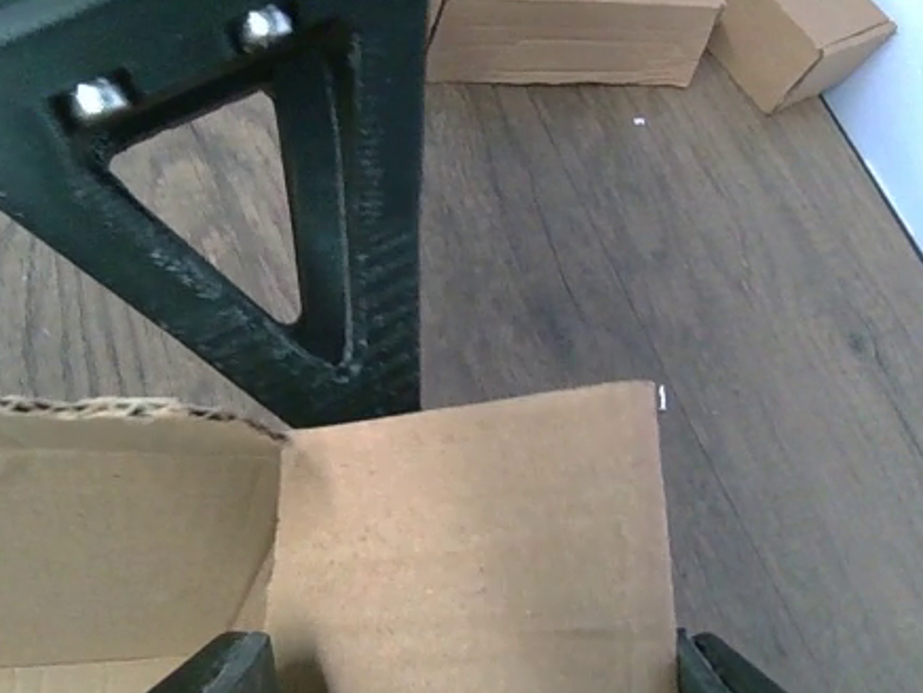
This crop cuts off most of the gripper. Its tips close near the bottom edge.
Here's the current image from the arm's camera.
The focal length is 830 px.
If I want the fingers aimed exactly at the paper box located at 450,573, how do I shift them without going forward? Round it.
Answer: Left: 0.00 m; up: 0.01 m
